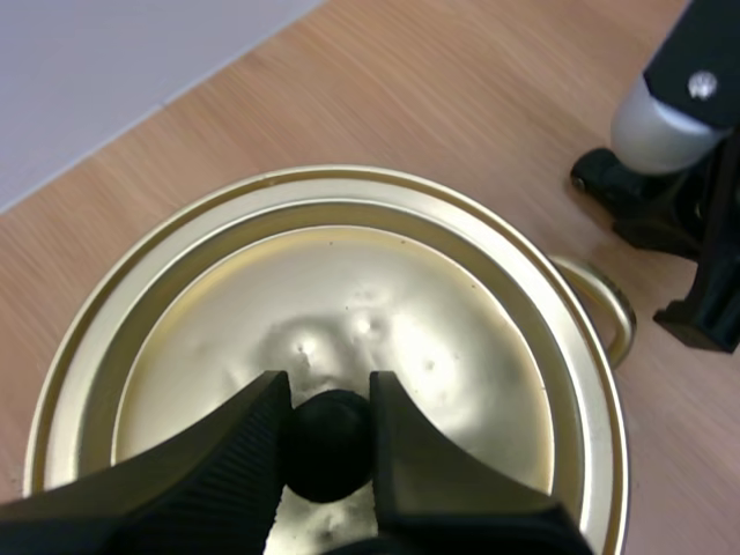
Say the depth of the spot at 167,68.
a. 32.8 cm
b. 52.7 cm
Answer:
a. 32.8 cm
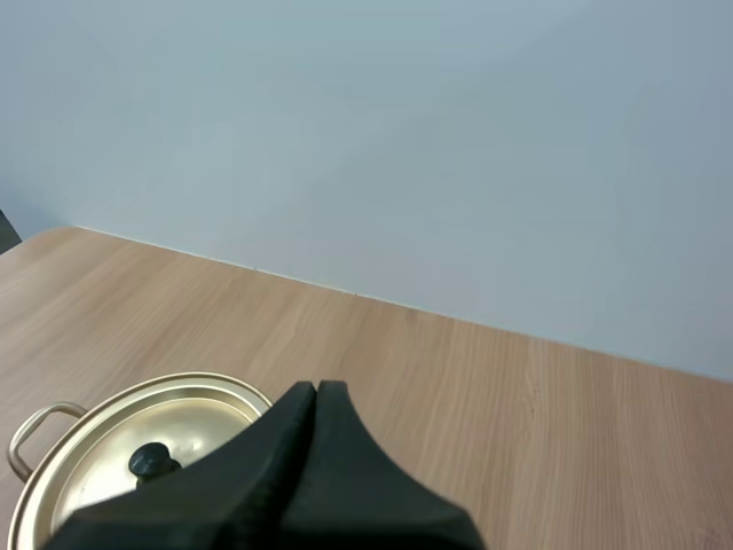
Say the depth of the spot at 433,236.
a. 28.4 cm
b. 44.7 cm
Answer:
b. 44.7 cm
